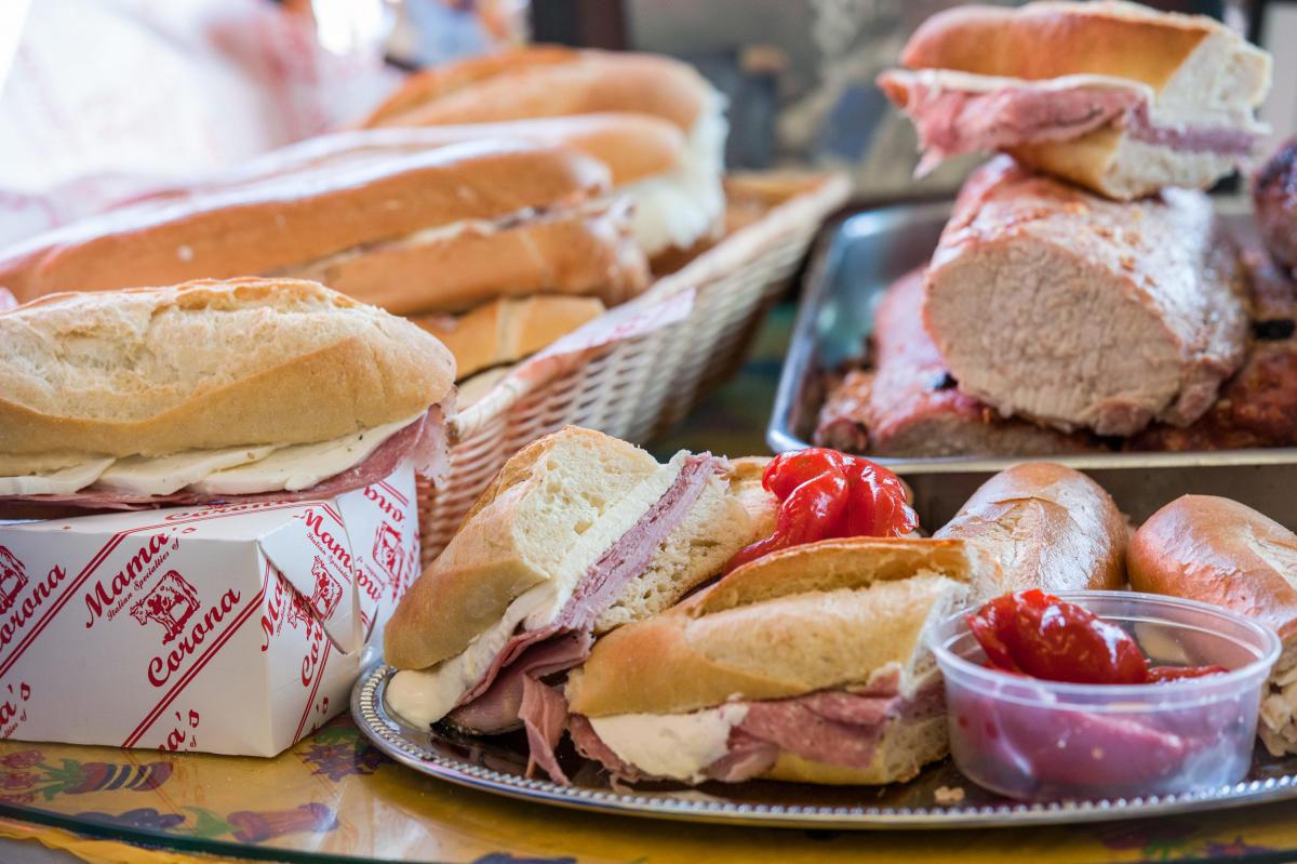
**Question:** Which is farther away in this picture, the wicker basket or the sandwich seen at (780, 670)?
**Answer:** It would be the wicker basket.

